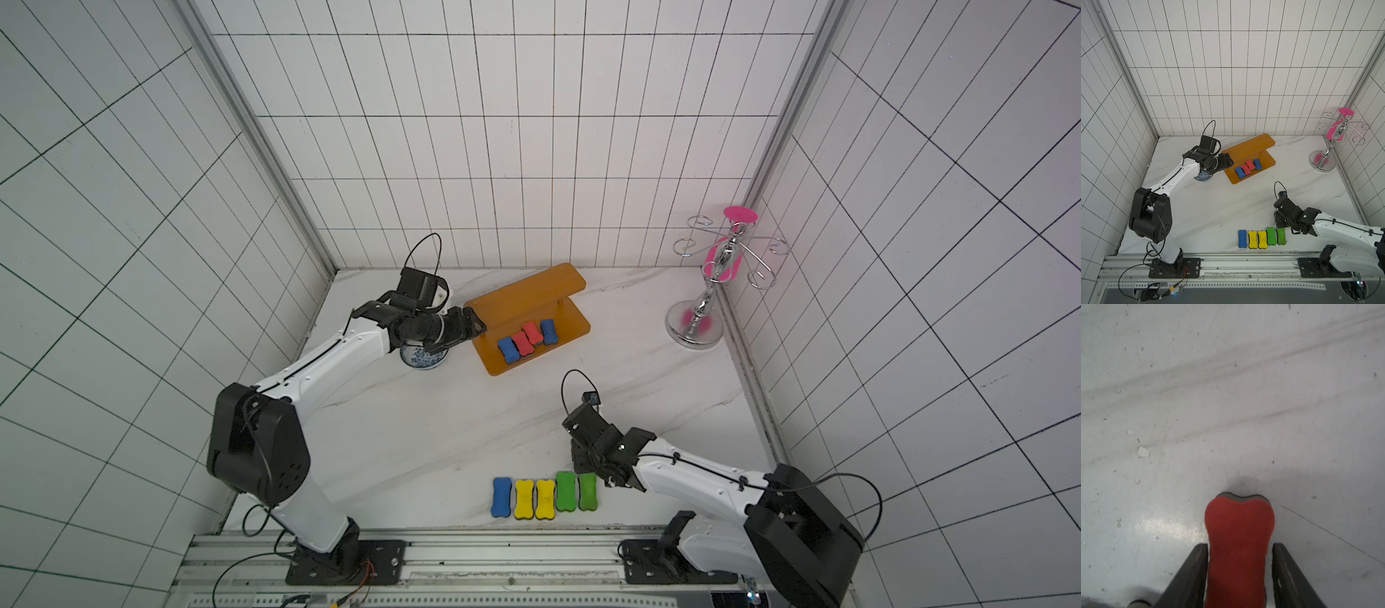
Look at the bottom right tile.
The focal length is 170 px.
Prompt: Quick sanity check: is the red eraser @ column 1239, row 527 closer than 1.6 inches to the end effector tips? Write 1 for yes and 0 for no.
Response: 1

